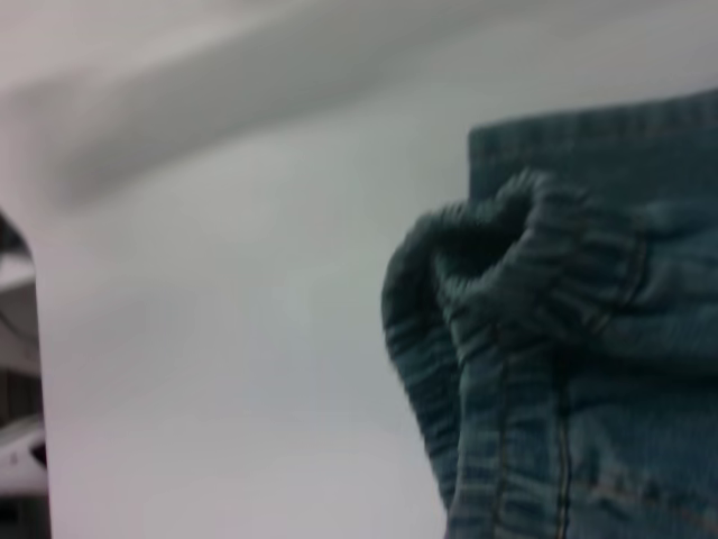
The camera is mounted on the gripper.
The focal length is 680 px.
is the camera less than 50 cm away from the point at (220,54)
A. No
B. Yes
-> B
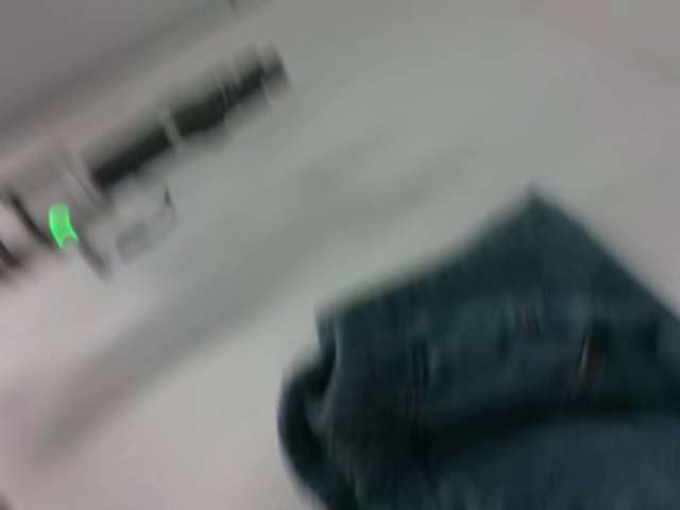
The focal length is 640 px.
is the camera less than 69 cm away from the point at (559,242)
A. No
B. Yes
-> B
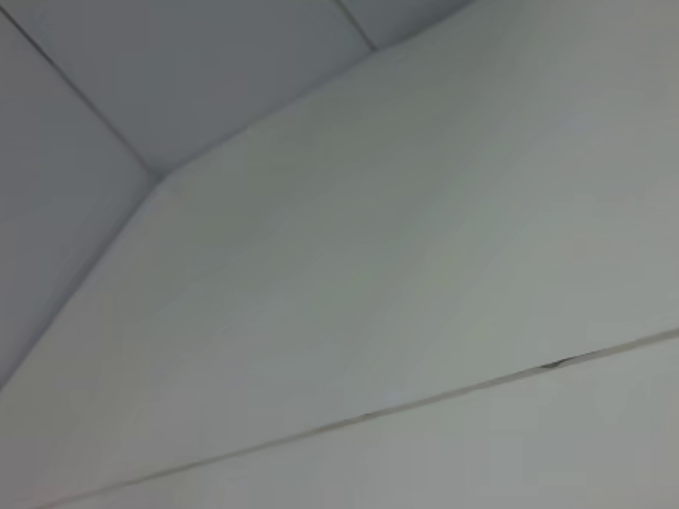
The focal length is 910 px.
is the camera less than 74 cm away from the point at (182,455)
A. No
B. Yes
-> B
